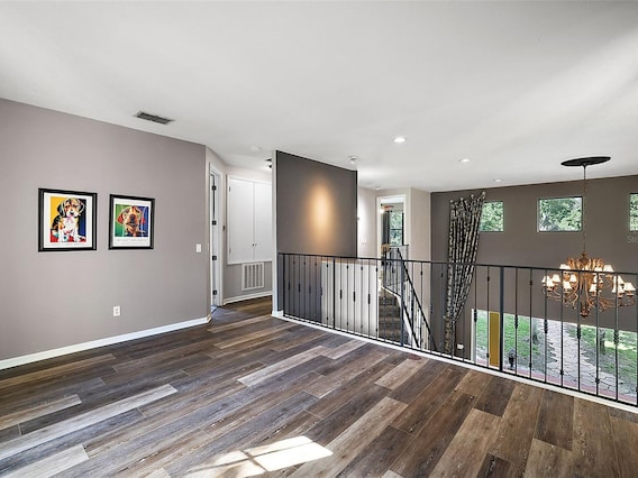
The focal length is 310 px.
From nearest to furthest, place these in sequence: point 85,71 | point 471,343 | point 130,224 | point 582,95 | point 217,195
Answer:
point 85,71
point 582,95
point 130,224
point 217,195
point 471,343

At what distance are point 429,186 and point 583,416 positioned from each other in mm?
6787

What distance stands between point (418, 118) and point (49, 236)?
410cm

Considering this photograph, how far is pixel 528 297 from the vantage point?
25.2ft

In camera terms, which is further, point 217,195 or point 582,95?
point 217,195

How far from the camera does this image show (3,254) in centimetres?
282

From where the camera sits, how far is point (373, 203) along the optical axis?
9.05 meters

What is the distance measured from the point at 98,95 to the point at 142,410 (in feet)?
9.05

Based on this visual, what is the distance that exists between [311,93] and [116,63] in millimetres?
1572

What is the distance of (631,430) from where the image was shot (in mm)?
2092

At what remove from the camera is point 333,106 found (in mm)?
3144

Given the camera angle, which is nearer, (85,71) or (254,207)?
(85,71)

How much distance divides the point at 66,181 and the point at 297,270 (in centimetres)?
316

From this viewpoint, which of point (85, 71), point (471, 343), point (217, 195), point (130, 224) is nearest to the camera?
point (85, 71)

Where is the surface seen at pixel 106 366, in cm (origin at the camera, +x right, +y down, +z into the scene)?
(-206, 123, 292)

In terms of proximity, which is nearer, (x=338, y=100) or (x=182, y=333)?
(x=338, y=100)

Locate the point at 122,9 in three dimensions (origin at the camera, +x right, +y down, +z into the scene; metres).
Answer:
(-1.14, -1.33, 1.76)

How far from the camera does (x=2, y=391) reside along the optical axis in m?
2.45

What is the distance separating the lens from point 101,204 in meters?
3.43

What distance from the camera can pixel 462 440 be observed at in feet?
6.47

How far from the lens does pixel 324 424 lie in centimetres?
210

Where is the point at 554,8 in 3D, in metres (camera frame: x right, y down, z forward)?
(1.34, -1.32, 1.83)

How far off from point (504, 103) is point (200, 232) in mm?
3927
